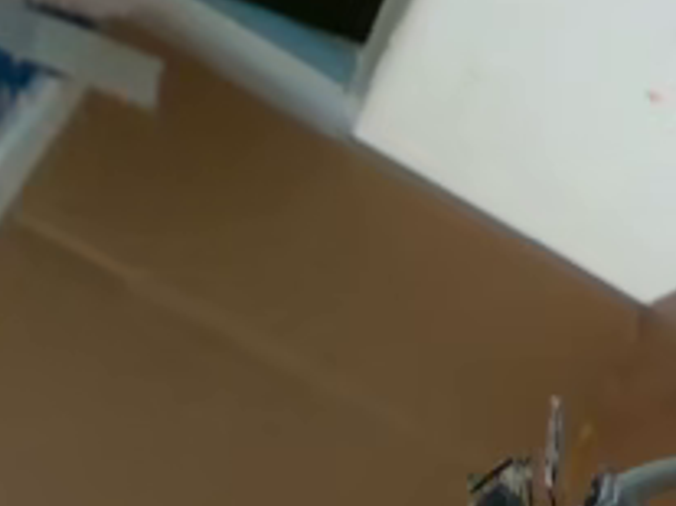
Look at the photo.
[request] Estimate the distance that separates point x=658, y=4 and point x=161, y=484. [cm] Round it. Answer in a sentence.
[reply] A straight line from point x=658, y=4 to point x=161, y=484 would be 59 centimeters long.
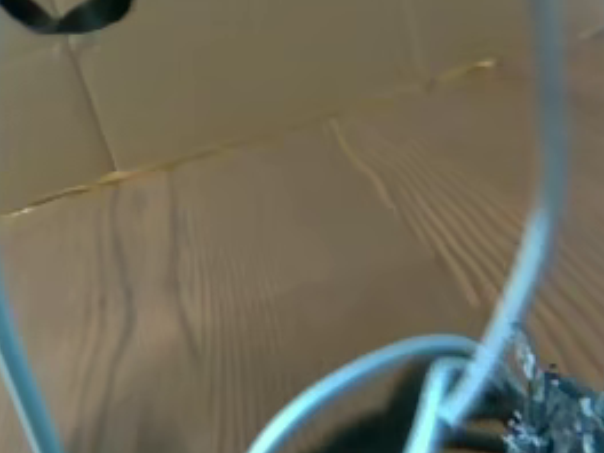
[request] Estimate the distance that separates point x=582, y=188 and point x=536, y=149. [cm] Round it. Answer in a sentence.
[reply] A straight line from point x=582, y=188 to point x=536, y=149 would be 9 centimeters long.
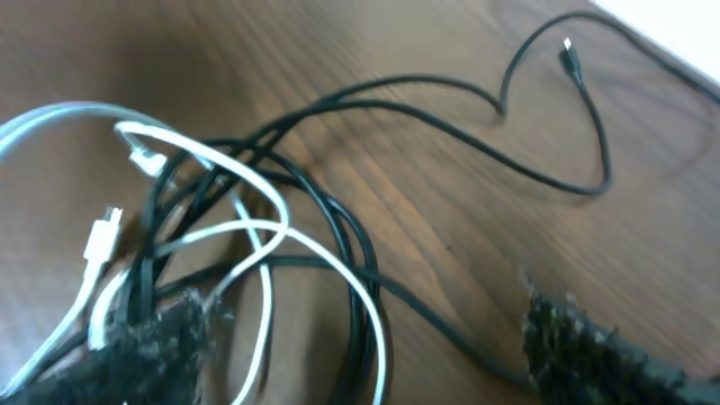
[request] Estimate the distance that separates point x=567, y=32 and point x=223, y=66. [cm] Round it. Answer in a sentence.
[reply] A straight line from point x=567, y=32 to point x=223, y=66 would be 29 centimeters long.
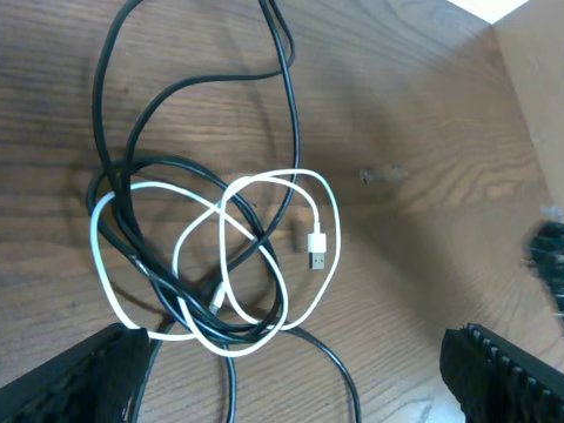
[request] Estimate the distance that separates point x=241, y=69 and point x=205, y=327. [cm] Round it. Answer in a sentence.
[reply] A straight line from point x=241, y=69 to point x=205, y=327 would be 21 centimeters long.
